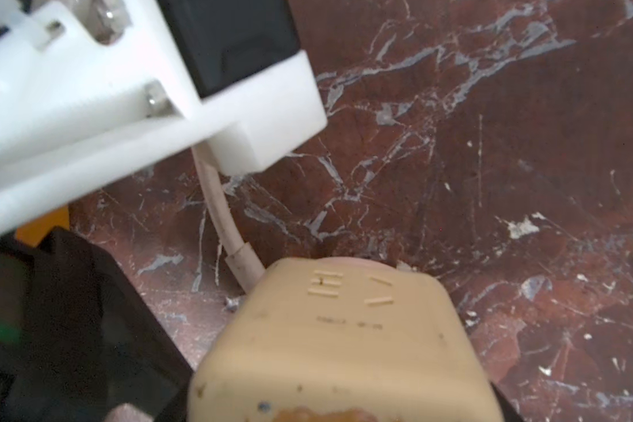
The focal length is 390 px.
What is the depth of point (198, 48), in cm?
8.3
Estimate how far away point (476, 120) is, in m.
0.160
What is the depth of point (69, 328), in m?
0.071
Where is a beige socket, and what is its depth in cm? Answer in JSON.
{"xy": [347, 417], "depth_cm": 6.6}
